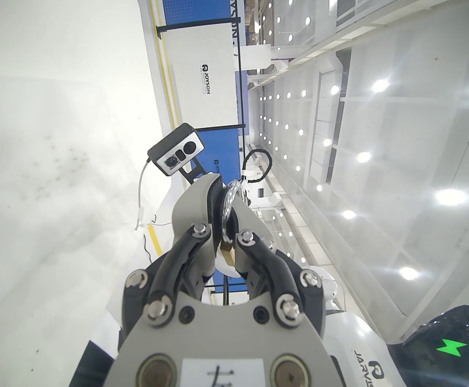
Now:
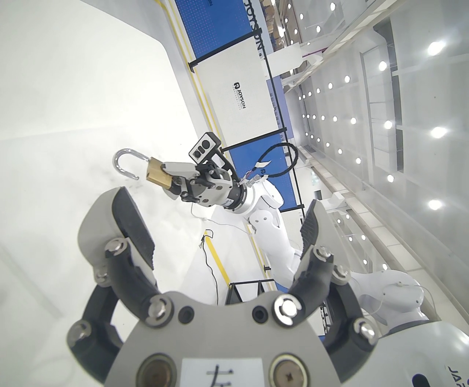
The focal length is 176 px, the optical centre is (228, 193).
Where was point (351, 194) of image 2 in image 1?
[287, 196]
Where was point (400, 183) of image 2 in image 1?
[326, 193]
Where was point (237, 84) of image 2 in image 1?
[205, 66]
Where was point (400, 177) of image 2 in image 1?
[327, 188]
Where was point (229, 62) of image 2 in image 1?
[201, 41]
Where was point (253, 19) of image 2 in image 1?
[233, 5]
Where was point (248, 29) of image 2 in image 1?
[227, 13]
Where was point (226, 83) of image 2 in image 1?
[195, 62]
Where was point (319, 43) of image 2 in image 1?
[288, 52]
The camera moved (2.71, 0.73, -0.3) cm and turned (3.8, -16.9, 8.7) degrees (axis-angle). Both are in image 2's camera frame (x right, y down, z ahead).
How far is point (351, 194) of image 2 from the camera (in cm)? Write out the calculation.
Same point in image 1: (287, 196)
Lens distortion: small
Without the rotation = (287, 196) rotated by (-3.8, 16.9, -8.7) degrees = (354, 194)
Shift in x = 354 − 351 = 3 px, too small to triangulate
Depth by eye ≈ 742.0 cm
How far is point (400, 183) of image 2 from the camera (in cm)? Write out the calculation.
Same point in image 1: (326, 193)
Lens distortion: too large to triangulate
Depth by eye ≈ 589.4 cm
